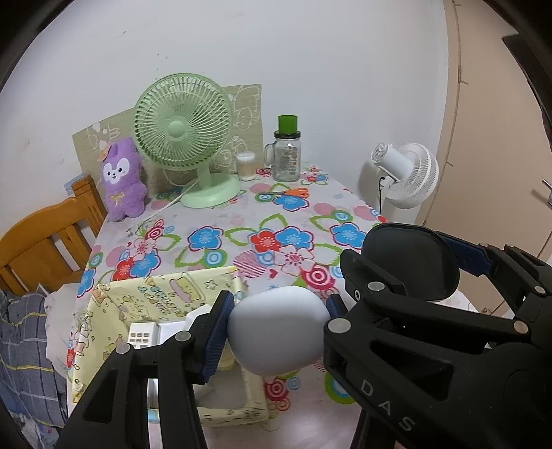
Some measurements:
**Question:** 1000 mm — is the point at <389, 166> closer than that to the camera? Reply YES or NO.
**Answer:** YES

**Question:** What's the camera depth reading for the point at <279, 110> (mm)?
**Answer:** 572 mm

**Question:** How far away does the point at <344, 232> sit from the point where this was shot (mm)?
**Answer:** 409 mm

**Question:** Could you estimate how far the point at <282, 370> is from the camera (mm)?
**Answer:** 88 mm

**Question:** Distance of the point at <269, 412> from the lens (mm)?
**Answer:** 179 mm

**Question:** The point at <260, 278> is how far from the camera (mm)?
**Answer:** 327 mm

